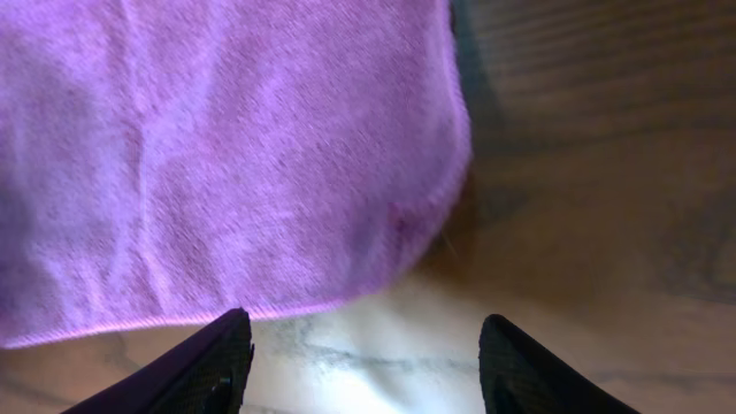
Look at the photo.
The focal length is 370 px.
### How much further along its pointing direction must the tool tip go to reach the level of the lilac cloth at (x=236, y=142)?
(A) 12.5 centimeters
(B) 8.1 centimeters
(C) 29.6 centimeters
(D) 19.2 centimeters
B

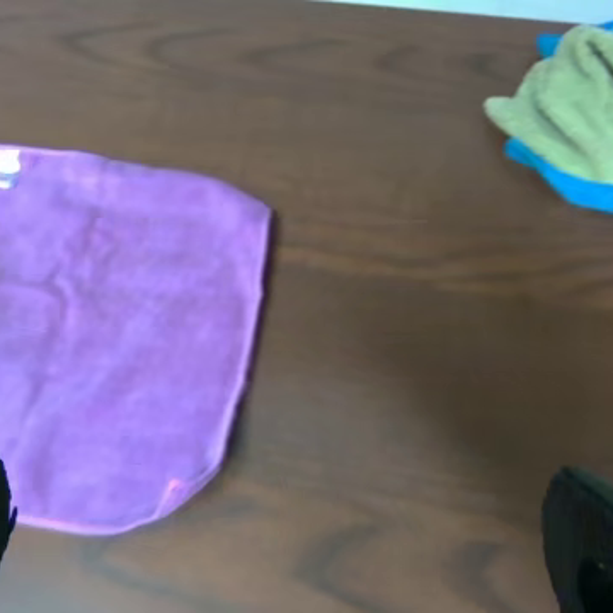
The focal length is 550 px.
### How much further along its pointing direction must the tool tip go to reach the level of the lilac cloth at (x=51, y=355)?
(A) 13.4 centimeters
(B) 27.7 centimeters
B

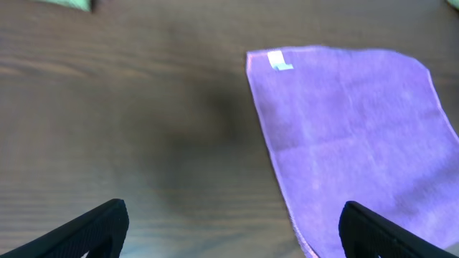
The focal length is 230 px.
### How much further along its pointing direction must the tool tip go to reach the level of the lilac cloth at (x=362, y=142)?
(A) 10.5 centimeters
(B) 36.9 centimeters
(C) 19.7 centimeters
C

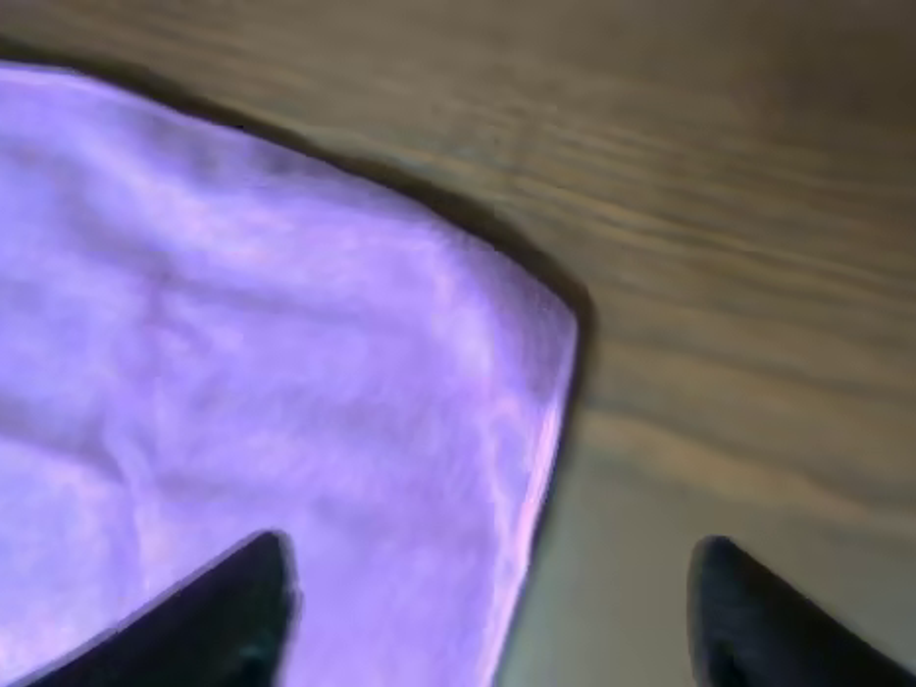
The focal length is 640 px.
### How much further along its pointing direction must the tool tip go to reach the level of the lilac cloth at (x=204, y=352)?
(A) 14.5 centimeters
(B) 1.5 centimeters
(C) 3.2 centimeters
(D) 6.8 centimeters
A

